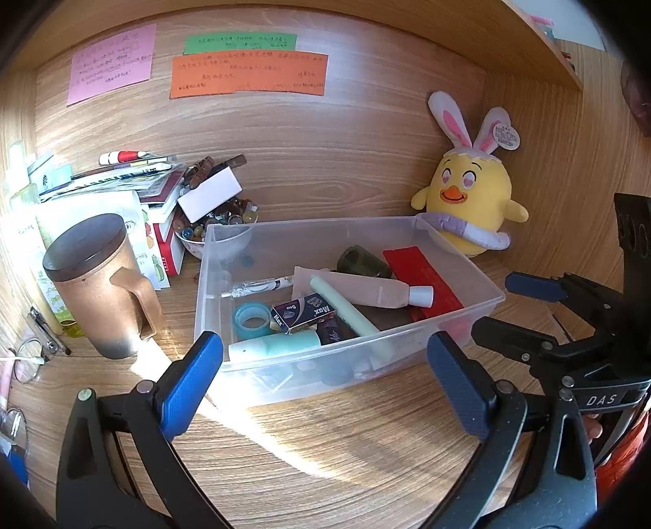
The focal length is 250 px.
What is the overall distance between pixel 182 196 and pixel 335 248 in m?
0.19

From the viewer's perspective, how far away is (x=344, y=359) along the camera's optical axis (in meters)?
0.15

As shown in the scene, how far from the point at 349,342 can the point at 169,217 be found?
23.6 cm

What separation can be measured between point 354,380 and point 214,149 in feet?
1.04

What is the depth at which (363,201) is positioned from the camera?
414mm

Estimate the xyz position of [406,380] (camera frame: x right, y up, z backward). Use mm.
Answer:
(73, -105, -201)

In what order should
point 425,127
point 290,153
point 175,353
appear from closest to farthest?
point 175,353 → point 290,153 → point 425,127

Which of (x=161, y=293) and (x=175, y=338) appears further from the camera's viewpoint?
(x=161, y=293)

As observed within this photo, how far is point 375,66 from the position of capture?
10.97 inches

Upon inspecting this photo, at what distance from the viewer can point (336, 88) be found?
0.29 meters

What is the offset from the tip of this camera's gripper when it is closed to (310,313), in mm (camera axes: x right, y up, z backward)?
(-13, -6, -75)

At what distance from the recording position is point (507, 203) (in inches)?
11.72

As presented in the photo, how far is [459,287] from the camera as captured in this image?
247 millimetres

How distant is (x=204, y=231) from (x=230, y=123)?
0.15 meters

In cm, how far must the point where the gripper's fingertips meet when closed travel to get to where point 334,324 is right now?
8.3

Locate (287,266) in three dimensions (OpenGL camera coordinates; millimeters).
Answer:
(-44, -3, -287)

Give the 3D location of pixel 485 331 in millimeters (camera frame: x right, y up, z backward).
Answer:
(91, -38, -118)

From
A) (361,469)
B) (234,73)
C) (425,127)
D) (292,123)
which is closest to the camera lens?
(361,469)

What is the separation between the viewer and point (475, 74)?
12.08 inches

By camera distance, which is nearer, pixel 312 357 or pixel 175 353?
pixel 312 357

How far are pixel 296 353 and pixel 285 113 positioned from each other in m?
0.30

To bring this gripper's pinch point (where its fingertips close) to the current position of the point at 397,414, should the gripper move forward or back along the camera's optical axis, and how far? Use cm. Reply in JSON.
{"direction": "forward", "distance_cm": 4.2}

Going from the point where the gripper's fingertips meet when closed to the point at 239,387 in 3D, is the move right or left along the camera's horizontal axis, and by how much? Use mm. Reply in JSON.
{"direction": "left", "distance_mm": 54}

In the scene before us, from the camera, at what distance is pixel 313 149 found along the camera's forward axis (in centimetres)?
33.6

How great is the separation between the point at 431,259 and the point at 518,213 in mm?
158

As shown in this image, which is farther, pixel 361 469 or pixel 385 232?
pixel 385 232

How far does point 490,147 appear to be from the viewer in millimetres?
315
